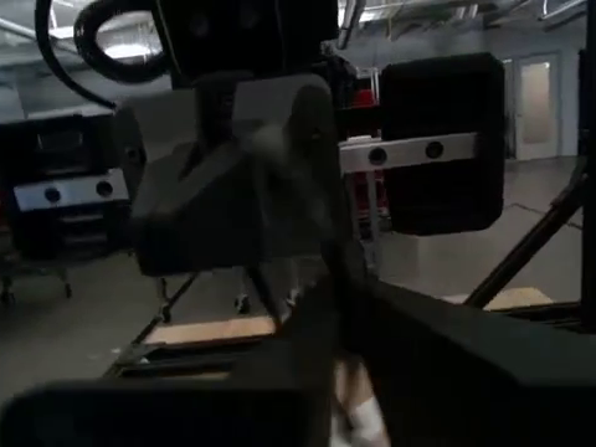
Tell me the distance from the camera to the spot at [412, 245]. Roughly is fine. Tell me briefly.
Somewhere near 3.7 meters.
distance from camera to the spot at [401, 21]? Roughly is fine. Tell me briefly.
Around 4.9 meters.
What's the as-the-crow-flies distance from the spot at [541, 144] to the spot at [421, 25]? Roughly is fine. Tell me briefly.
2.2 meters
